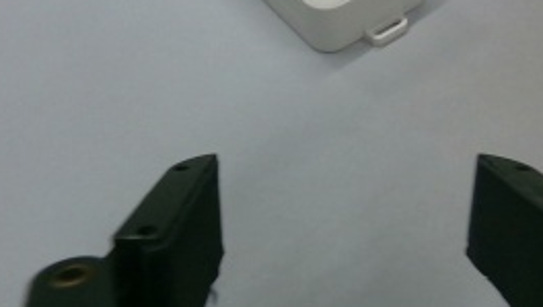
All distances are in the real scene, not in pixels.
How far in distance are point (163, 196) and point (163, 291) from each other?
1.9cm

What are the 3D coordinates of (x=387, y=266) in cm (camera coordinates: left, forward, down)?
(-4.3, 16.2, 4.2)

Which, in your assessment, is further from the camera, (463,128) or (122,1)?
(122,1)

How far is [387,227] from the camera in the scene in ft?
0.557

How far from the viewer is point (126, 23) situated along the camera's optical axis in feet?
0.859

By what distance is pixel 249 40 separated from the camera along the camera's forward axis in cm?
23.8

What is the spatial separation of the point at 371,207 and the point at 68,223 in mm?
127

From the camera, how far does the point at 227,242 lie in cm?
17.8

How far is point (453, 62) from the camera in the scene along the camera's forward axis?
20.8 centimetres

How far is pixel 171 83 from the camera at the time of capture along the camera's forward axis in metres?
0.230

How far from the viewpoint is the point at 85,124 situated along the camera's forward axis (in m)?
0.225

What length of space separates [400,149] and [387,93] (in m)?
0.031

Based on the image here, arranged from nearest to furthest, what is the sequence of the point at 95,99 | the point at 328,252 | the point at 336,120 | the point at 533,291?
the point at 533,291 → the point at 328,252 → the point at 336,120 → the point at 95,99

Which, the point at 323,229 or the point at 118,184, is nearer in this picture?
the point at 323,229

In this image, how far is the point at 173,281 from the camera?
0.235 ft

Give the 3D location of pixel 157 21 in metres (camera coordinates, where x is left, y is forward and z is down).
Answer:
(0.064, 0.258, -0.074)

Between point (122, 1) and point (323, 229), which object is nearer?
point (323, 229)

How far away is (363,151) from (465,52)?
0.250ft

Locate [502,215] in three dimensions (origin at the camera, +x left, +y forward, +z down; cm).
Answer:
(-4.5, 8.3, 1.2)

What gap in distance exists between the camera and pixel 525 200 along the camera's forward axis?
77mm

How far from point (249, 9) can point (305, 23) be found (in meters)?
0.048

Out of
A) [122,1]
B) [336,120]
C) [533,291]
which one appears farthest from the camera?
[122,1]

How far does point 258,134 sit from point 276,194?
0.106ft
